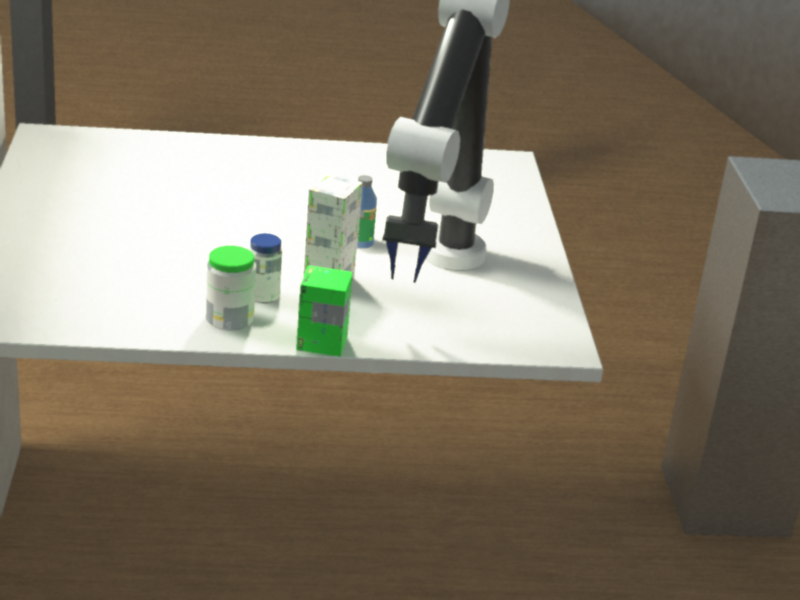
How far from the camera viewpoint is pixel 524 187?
10.462 feet

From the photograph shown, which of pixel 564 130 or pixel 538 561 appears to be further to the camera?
pixel 564 130

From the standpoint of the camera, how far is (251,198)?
3.028m

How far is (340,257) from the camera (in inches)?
105.05

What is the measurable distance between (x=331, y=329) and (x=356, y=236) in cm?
27.7

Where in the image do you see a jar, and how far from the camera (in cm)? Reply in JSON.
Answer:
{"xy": [267, 266], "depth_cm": 261.9}

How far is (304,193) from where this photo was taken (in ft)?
10.072

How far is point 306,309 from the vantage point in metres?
2.490

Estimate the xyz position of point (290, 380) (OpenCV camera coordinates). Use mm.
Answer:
(-303, 223, 4058)

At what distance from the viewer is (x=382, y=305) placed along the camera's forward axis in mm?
2693

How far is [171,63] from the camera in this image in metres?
6.027

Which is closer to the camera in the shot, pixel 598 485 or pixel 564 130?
pixel 598 485

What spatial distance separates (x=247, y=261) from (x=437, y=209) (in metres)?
0.448

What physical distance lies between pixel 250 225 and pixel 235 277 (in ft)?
1.395

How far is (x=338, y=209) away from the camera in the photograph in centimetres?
262.4

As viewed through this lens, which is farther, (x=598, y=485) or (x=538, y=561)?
(x=598, y=485)

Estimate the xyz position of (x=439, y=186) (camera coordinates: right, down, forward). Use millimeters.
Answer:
(75, -216, 2781)

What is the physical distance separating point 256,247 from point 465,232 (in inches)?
17.24
